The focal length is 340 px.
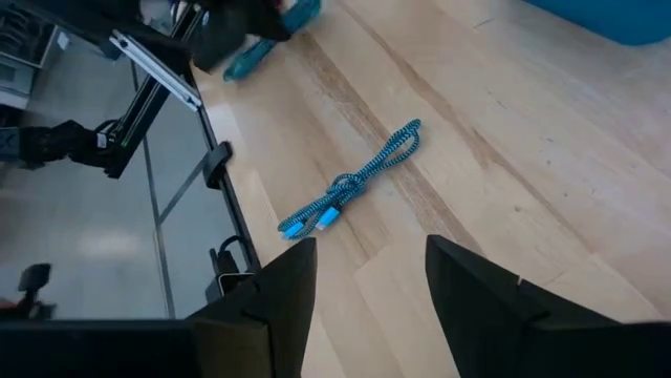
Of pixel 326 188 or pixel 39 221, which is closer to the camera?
pixel 326 188

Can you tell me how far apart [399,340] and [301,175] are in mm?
174

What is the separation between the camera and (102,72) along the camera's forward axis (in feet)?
12.565

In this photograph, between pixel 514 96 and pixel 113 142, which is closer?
pixel 514 96

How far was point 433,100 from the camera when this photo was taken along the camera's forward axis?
0.853ft

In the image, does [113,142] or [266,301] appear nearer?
[266,301]

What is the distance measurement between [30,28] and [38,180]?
1723 mm

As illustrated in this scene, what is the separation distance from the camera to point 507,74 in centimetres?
22.8

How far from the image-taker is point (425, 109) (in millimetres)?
263

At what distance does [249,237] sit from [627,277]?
0.315m

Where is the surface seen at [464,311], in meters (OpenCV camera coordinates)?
(0.030, 0.028, 0.079)

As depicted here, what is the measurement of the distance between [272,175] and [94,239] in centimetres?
316.5

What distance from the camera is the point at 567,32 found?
0.689 feet

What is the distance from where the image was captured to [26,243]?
379.1cm

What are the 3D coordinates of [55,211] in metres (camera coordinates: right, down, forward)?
(-2.931, 0.219, 3.527)

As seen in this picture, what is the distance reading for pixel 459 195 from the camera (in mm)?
234

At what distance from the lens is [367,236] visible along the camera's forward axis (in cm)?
27.5
